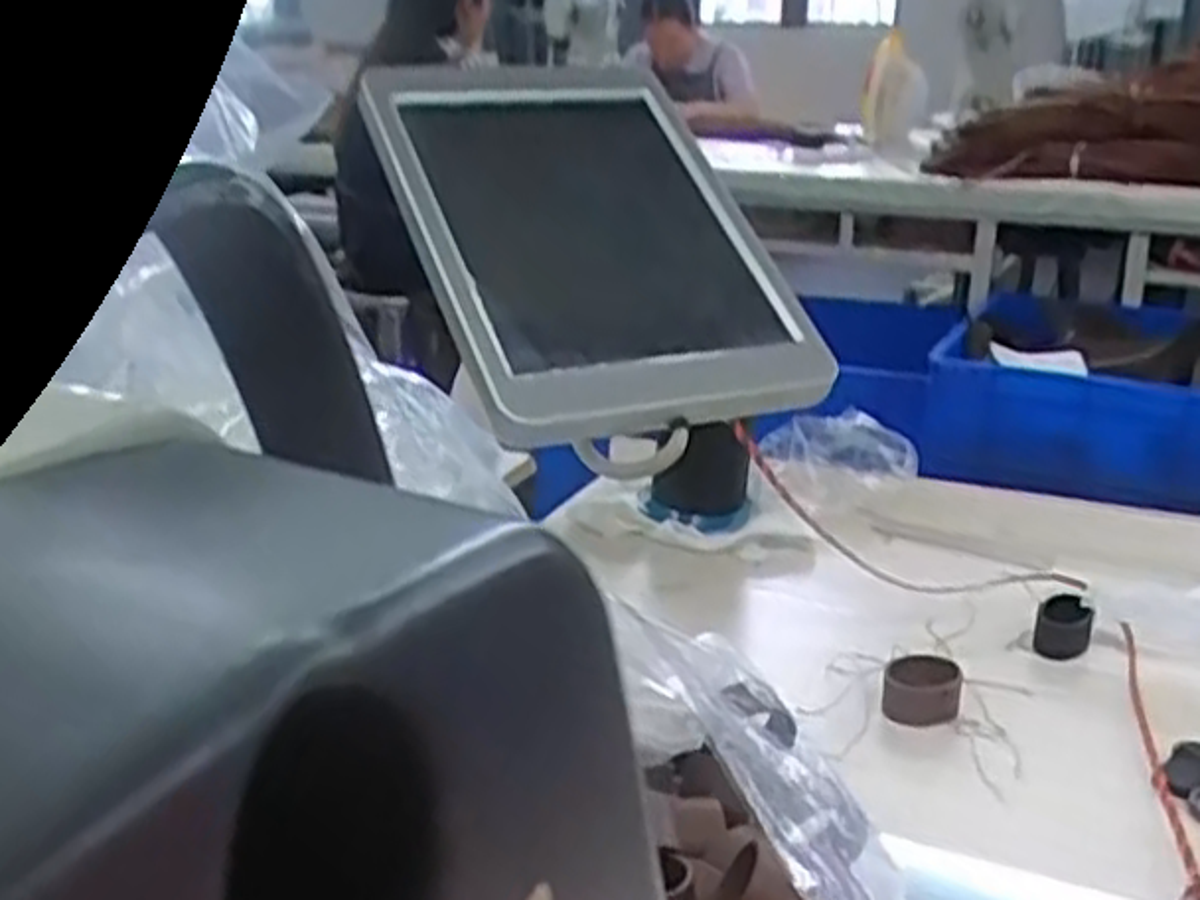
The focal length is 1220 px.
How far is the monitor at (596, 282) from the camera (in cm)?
51.1
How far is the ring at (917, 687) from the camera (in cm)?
52.7
